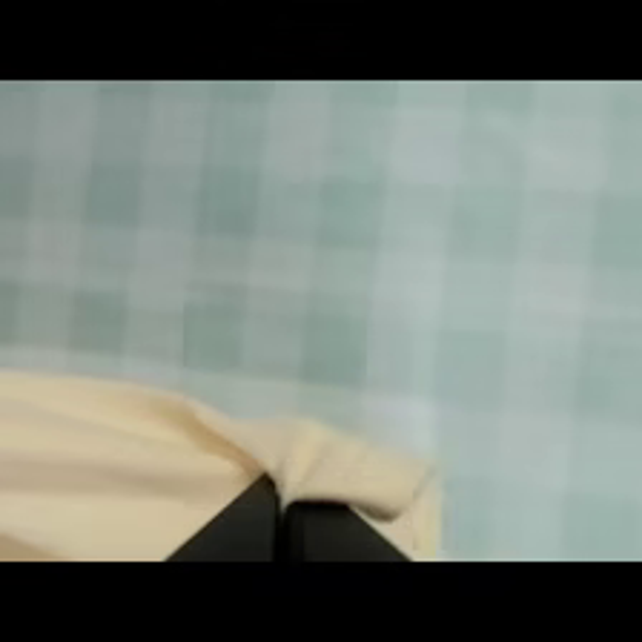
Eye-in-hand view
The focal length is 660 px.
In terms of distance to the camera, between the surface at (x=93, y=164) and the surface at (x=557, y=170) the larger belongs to the surface at (x=93, y=164).
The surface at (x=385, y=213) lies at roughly 40.4 cm from the camera.
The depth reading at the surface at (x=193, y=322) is 42.6 cm.
